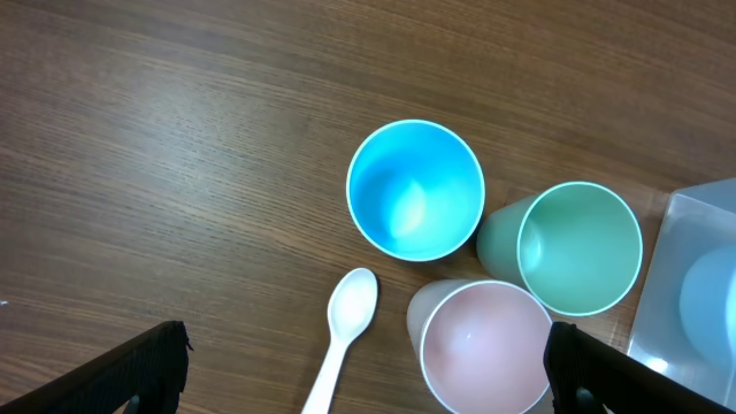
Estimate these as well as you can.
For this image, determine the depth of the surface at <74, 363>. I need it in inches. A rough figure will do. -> It's about 10 in away.
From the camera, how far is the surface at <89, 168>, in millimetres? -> Roughly 263 mm.
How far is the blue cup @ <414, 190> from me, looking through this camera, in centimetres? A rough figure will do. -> Approximately 28 cm.
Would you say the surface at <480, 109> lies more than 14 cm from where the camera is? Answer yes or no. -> Yes.
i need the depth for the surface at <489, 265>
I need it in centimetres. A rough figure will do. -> Around 27 cm.
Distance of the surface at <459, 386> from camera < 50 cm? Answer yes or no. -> Yes.
